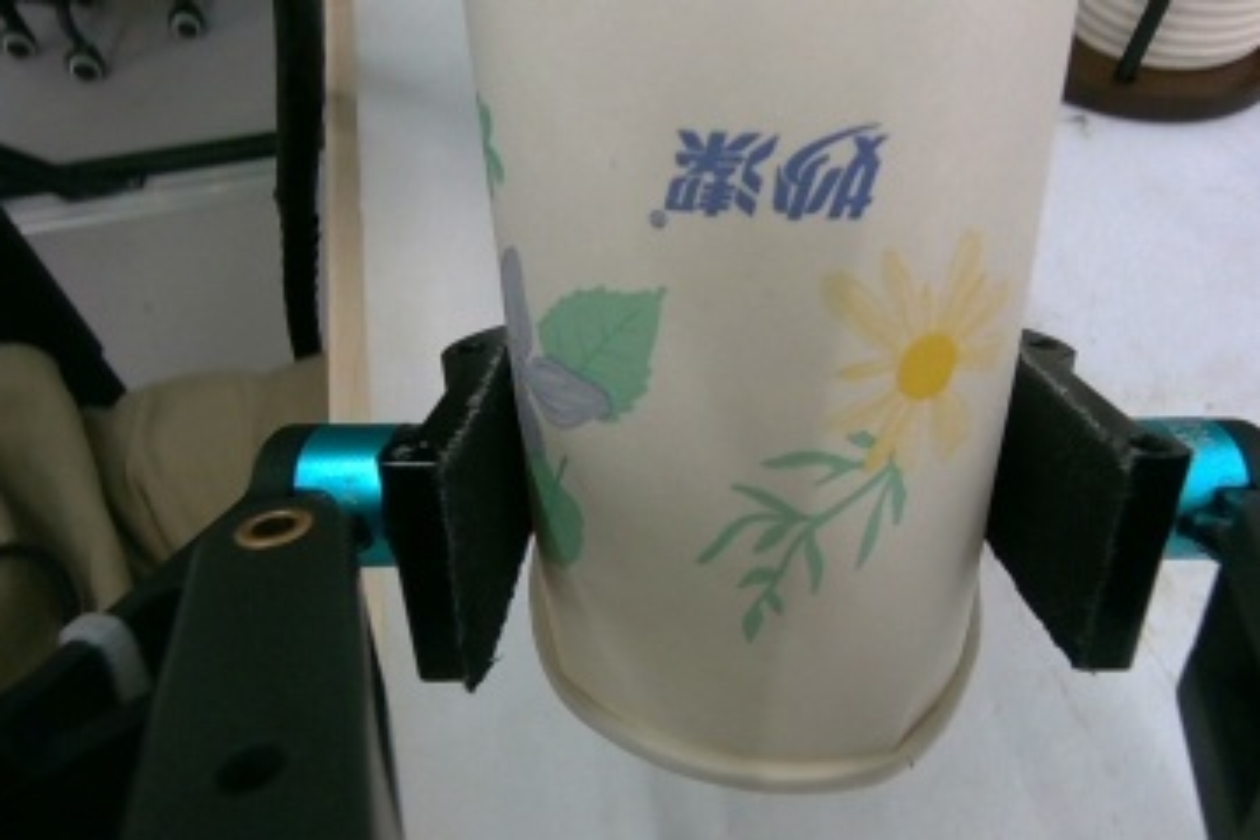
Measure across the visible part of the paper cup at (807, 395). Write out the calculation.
True span: about 5.1 cm
Opposite edges: (519, 395), (1006, 395)
Span in pixels = 1006 - 519 = 487 px
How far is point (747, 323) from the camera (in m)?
0.07
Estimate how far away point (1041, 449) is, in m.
0.08
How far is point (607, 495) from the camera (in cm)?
7.8
